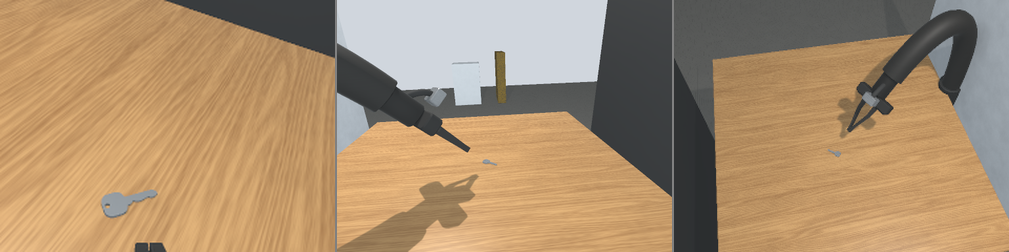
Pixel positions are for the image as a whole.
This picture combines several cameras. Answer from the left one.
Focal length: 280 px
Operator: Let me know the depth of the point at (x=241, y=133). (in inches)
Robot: 11.6 in
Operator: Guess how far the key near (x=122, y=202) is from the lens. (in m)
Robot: 0.207 m
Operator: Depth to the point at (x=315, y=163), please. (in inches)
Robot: 11.3 in
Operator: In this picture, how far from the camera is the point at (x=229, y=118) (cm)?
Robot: 30.7 cm
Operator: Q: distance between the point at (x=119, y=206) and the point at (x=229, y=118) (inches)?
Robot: 6.2 in
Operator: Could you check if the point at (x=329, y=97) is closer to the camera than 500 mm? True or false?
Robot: true
